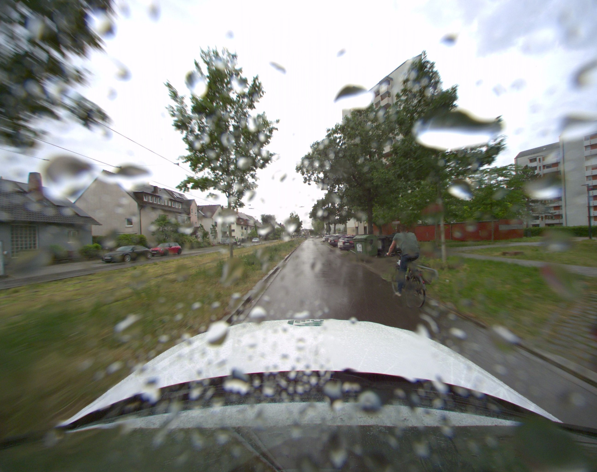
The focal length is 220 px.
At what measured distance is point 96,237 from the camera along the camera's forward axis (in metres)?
26.1

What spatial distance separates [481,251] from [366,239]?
6901 millimetres

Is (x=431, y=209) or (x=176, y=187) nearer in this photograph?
(x=176, y=187)

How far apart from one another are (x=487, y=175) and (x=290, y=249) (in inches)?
796

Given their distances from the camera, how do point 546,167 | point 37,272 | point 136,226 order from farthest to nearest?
point 546,167 → point 136,226 → point 37,272

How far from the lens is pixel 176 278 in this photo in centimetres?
923

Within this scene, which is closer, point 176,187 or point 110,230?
point 176,187

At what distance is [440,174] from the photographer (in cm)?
791

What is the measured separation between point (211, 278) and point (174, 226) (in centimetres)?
2993

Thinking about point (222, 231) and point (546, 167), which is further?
point (546, 167)

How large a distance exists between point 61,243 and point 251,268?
25180 mm

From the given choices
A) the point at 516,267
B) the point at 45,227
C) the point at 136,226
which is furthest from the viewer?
the point at 136,226

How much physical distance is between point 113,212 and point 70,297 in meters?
33.3

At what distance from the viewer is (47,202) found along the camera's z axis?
22.8 metres

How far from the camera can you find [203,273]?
9194 millimetres

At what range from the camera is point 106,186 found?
32.4 metres

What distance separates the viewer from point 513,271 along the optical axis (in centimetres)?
653

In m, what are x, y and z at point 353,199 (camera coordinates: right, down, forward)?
(3.69, -2.52, 16.23)

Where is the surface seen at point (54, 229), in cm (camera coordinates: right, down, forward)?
(-2404, -48, 2166)

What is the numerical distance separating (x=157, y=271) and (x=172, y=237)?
26548 mm

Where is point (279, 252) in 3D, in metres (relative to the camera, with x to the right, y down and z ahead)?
(-1.68, 1.29, 16.43)

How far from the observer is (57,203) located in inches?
926

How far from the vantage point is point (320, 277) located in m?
8.09
